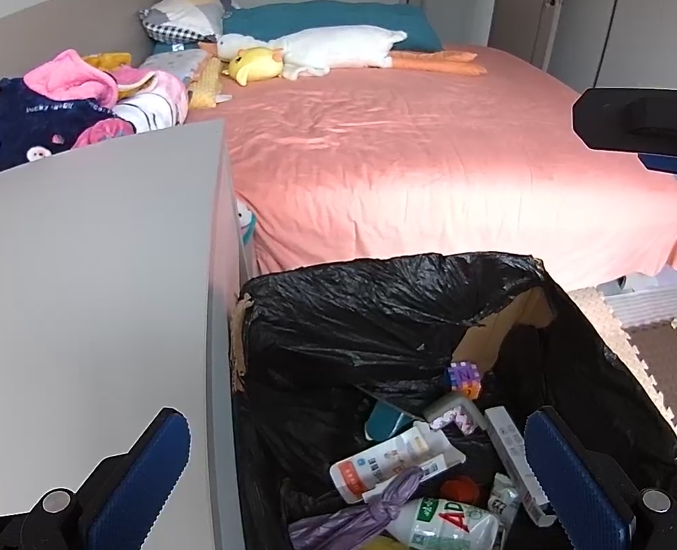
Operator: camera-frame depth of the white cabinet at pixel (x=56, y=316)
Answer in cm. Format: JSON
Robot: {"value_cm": 23.6}
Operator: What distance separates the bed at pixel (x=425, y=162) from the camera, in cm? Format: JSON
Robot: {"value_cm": 96.4}
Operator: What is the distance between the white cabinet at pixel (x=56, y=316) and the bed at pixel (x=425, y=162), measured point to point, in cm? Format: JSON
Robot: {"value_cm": 88.4}
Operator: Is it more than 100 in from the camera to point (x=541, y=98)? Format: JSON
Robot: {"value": false}
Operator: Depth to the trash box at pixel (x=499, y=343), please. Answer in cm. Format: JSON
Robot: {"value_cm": 48.0}
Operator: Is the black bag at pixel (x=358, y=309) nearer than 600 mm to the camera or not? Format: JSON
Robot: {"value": true}
